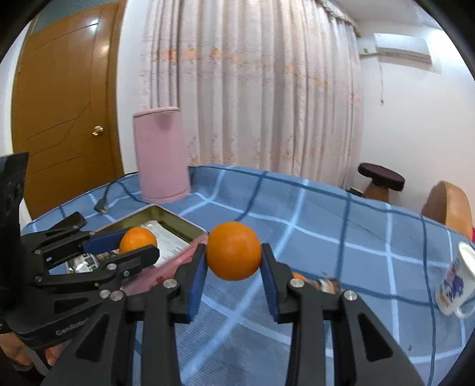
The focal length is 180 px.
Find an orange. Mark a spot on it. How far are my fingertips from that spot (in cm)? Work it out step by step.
Where the fingertips would meet: at (233, 253), depth ≈ 12.9 cm
Orange: at (233, 248), depth ≈ 10.2 cm
Forward = object depth - fingertip depth = 10.2 - 12.9 = -2.7 cm
Right of the fingertips ≈ 0.0 cm
Down from the fingertips ≈ -1.0 cm
Total distance = √(forward² + right² + down²) = √((-2.7)² + 0.0² + (-1.0)²) = 2.9 cm
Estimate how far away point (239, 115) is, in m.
1.17
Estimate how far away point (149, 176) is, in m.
0.40
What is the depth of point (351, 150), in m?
1.89
